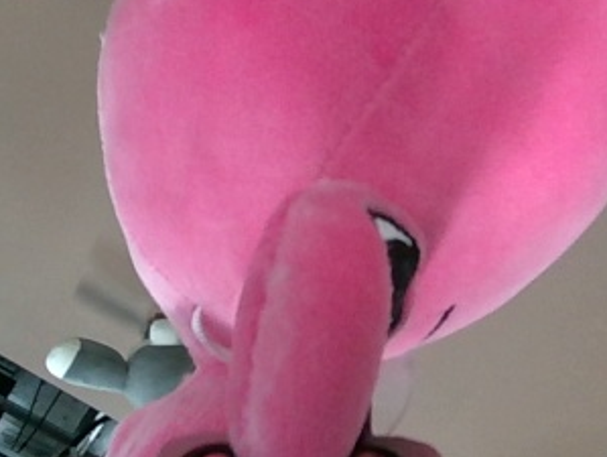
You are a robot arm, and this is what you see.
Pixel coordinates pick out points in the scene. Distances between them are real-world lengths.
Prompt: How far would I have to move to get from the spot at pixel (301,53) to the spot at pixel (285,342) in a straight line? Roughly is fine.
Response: 2 inches

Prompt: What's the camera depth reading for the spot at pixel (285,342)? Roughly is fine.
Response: 5 inches

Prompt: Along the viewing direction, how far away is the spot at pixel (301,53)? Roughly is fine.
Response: 6 inches

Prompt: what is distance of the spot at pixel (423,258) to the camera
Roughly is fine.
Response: 6 inches

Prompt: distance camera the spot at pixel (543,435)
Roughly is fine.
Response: 35 inches

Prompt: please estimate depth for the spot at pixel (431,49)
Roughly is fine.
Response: 5 inches

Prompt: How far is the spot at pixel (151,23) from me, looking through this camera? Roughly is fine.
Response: 6 inches

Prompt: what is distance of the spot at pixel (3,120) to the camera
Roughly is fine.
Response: 31 inches

